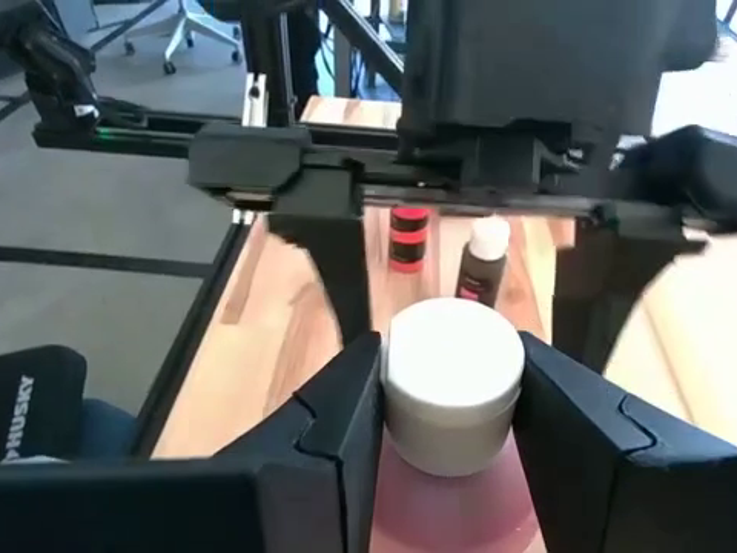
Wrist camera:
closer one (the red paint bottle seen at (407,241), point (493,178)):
point (493,178)
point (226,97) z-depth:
100.1 inches
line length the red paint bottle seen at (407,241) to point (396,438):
13.7 inches
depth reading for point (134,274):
65.3 inches
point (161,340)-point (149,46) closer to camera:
point (161,340)
